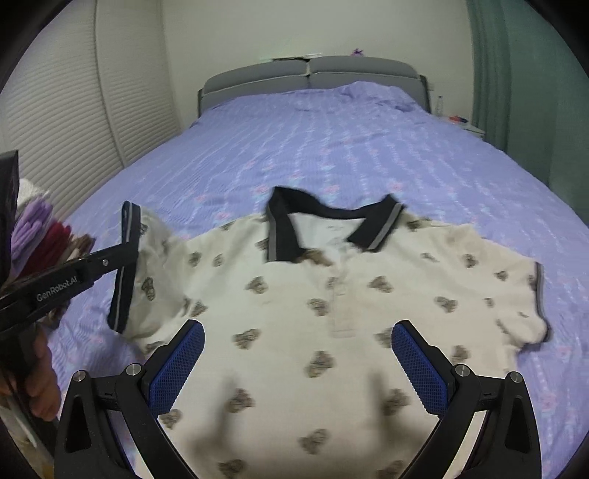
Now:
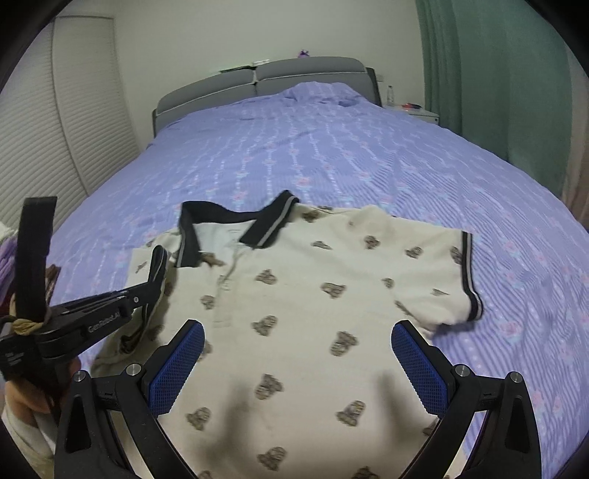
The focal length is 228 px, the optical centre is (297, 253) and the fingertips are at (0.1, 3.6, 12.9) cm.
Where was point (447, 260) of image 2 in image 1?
[525, 286]
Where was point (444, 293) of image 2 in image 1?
[526, 315]
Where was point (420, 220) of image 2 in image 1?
[503, 245]
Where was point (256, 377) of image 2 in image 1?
[383, 392]
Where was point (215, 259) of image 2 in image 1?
[323, 258]
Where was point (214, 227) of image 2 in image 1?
[312, 221]
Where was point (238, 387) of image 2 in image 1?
[366, 402]
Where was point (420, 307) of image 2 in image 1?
[515, 327]
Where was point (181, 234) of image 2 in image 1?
[269, 222]
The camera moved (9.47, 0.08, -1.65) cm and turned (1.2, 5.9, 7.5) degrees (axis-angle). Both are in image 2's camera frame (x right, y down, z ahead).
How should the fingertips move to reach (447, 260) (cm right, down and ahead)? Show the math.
Match in image 1: (525, 286)
Lens distortion: too large to triangulate
Estimated depth ≈ 20.4 cm
Right of the camera ≈ 16.0 cm
Down from the camera ≈ 0.7 cm
From the fingertips = (right, down, depth) − fingertips = (16.0, 0.7, 20.4) − (0.1, 3.6, 12.9) = (15.9, -2.9, 7.5) cm
Between the fingers? no
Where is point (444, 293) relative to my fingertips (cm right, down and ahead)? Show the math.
Match in image 1: (526, 315)
Lens distortion: too large to triangulate
Estimated depth ≈ 17.7 cm
Right of the camera ≈ 13.6 cm
Down from the camera ≈ 3.6 cm
From the fingertips = (right, down, depth) − fingertips = (13.6, 3.6, 17.7) − (0.1, 3.6, 12.9) = (13.5, 0.0, 4.8) cm
Between the fingers? no
